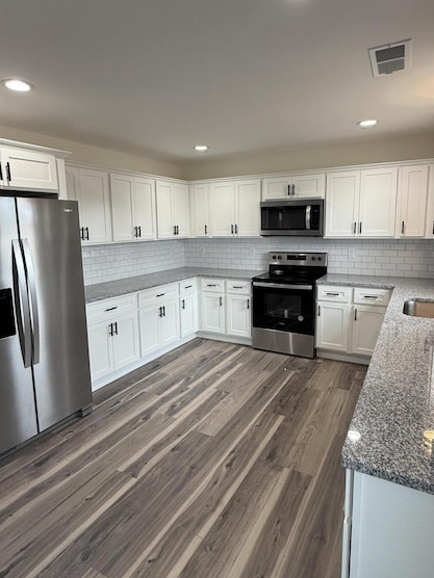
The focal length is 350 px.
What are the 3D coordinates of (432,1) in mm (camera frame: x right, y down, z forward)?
(932, -1252, 1514)

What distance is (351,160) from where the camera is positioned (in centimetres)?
430

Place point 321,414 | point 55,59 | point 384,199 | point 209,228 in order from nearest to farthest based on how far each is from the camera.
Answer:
point 55,59 < point 321,414 < point 384,199 < point 209,228

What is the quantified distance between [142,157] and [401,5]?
3728mm

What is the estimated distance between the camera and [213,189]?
4.87 m

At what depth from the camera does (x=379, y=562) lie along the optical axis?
106 centimetres

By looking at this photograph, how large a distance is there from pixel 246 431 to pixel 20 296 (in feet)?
6.43

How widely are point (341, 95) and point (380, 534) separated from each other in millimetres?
2693

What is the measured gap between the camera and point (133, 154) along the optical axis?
14.8ft

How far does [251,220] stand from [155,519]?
3556mm

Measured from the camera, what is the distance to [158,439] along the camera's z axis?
2.69 meters

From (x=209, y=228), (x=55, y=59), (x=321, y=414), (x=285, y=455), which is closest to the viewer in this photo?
(x=55, y=59)

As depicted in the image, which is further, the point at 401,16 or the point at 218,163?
the point at 218,163

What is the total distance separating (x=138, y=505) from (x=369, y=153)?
4248 mm

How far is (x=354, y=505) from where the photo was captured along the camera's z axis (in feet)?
3.48

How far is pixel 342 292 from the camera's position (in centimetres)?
401

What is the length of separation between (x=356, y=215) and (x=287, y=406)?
2333mm

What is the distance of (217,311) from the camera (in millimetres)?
4821

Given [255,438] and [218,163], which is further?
[218,163]

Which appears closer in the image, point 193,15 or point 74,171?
point 193,15

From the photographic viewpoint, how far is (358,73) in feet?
7.27

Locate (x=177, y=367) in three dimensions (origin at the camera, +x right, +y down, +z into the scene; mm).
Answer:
(-458, 888, 4026)

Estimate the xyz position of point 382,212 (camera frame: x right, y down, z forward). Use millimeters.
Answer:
(1842, -863, 3954)
